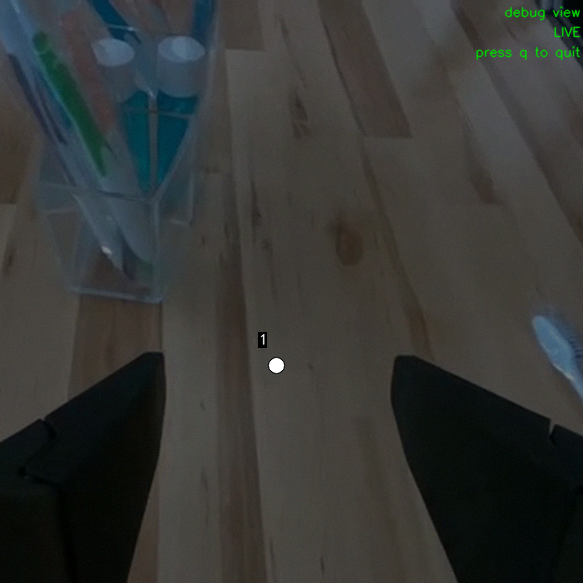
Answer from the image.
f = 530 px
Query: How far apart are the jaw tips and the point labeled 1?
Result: Distance is 6.3 inches.
